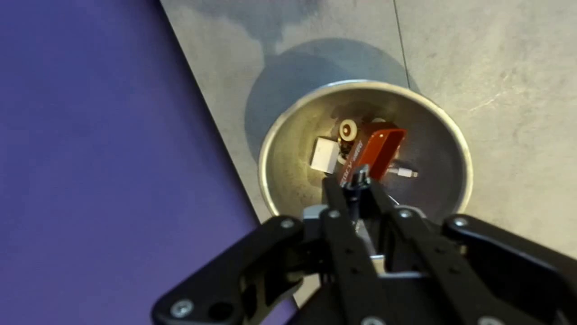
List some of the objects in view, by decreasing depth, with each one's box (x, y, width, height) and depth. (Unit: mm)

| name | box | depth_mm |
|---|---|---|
| white cube | [310, 137, 29, 36] | 372 |
| white cable connector | [387, 167, 31, 10] | 370 |
| white ring | [339, 119, 18, 23] | 342 |
| metal bowl | [259, 80, 214, 143] | 340 |

